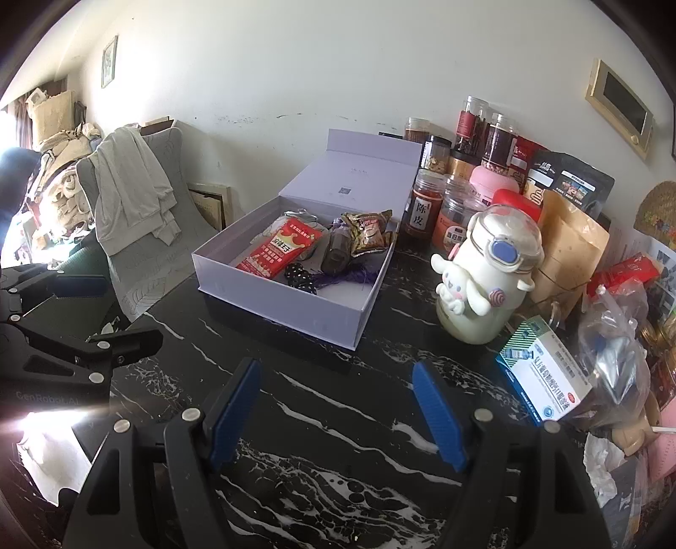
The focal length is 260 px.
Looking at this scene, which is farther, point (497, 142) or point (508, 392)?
point (497, 142)

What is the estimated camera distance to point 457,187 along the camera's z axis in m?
0.43

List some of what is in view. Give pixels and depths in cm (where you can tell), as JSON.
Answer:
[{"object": "blue-and-white medicine carton", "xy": [545, 376], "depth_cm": 20.2}, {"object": "clear plastic bag", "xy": [617, 338]}, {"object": "purple tassel", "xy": [351, 277], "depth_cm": 36.0}]

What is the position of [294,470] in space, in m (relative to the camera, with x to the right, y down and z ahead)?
(-0.035, 0.149, 0.177)

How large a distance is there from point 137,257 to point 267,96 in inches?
26.73

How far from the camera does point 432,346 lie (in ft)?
0.96

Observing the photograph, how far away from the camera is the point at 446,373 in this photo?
263 mm

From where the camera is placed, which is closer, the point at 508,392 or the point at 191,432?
the point at 191,432

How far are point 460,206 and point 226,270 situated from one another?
1.216 ft

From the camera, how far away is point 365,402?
0.766 ft

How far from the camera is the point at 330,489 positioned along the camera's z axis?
167 millimetres

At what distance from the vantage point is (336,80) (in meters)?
0.52

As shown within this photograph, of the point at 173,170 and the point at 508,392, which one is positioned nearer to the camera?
the point at 508,392

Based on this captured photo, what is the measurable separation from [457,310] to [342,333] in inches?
4.97

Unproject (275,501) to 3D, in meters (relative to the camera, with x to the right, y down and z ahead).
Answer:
(-0.049, 0.168, 0.154)

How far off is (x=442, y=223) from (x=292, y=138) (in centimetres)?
53.4

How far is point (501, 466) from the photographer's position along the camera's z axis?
0.156 feet

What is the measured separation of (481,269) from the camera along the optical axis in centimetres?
23.3
